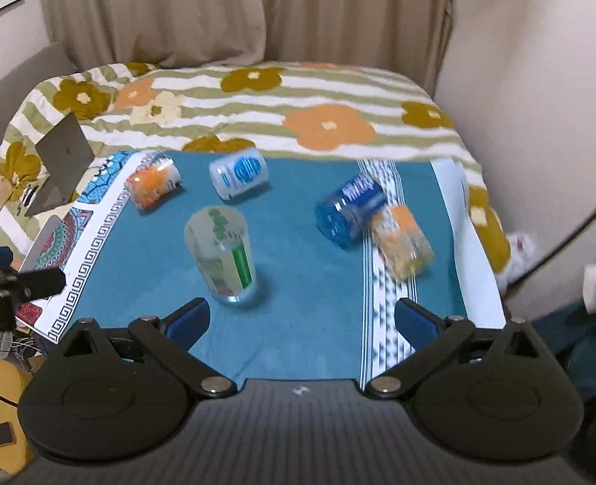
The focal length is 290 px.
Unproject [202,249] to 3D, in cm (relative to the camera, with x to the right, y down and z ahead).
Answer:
(-8.7, 0.7, 25.4)

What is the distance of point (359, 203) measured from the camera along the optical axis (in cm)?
34.2

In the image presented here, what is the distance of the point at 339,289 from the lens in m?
0.34

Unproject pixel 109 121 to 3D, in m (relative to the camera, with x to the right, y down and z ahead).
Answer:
(-0.750, -0.475, 0.895)

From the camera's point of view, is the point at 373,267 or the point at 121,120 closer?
the point at 373,267

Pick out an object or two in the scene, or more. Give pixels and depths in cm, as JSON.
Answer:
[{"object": "blue label", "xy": [239, 176], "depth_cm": 38.2}, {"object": "green label", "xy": [242, 264], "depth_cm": 27.1}]

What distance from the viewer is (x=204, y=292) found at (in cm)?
33.1

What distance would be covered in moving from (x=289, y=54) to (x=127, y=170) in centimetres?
113.1

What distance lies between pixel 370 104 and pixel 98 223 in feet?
3.00

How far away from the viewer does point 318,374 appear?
0.913 feet

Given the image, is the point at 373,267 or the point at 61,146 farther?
the point at 61,146

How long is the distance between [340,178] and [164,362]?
0.42m

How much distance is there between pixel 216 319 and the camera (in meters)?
0.31

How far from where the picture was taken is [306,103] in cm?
90.6

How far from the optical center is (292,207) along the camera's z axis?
1.345 ft

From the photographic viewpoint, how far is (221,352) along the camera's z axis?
28.9cm

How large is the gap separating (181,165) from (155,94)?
2.656ft

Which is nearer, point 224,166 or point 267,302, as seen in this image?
point 267,302
